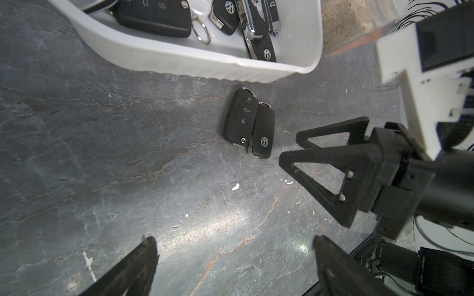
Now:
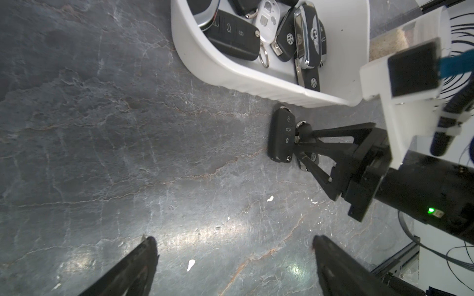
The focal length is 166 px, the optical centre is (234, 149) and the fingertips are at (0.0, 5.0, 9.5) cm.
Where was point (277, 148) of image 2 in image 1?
[235, 132]
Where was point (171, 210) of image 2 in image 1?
[112, 218]
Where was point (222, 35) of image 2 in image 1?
[137, 10]
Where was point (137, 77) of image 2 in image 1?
[36, 73]
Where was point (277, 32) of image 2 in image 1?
[213, 1]
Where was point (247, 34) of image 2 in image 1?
[171, 7]
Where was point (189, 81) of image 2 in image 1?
[109, 71]
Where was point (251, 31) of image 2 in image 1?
[176, 2]
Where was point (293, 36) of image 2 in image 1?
[233, 3]
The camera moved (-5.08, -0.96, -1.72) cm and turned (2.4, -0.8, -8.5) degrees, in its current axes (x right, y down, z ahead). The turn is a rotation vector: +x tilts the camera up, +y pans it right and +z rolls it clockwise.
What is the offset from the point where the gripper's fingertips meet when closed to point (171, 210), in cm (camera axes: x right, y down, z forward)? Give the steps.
In image 1: (112, 218)
Lens distortion: small
With the camera's turn undone = (112, 218) rotated by (-2.4, 0.8, 8.5) degrees = (104, 207)
Shift in x = 104 - 171 = -67 px
Pixels from centre = 104 - 234 = -130 px
Depth = (focal length * move right - pixels from centre * move ahead) / shift = (166 * (-5.08) - (-130) * (-1.72)) / (-67) = (-843.28 - 223.6) / (-67) = -1066.88 / (-67) = 15.9 cm
Right of the camera ≈ -6.1 cm
Down from the camera ≈ 5.5 cm
From the fingertips = (right, down, depth) - fingertips = (-6.1, 5.5, 15.9) - (0.0, 5.0, 9.5) = (-6.1, 0.5, 6.4) cm
Between the fingers? no
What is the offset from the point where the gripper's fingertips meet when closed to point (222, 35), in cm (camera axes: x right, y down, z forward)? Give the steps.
In image 1: (137, 10)
Lens distortion: small
With the camera's turn undone = (137, 10) rotated by (-2.4, 0.8, 8.5) degrees = (163, 10)
Shift in x = 163 - 222 = -59 px
Pixels from centre = 163 - 234 = -71 px
Depth = (focal length * move right - pixels from centre * move ahead) / shift = (166 * (-5.08) - (-71) * (-1.72)) / (-59) = (-843.28 - 122.12) / (-59) = -965.4 / (-59) = 16.4 cm
Right of the camera ≈ -1.3 cm
Down from the camera ≈ -10.6 cm
From the fingertips = (right, down, depth) - fingertips = (-1.3, -10.6, 16.4) - (0.0, 5.0, 9.5) = (-1.3, -15.6, 6.9) cm
Between the fingers? no
